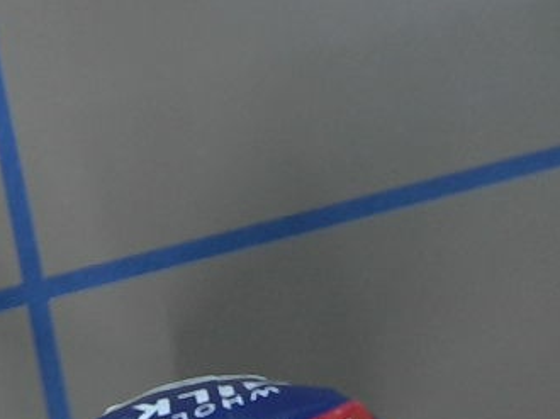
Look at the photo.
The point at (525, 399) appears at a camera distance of 379 mm.
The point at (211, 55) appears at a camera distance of 395 mm.
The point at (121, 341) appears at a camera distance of 361 mm.
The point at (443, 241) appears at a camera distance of 390 mm.
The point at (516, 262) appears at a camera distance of 392 mm.
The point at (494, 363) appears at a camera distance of 381 mm.
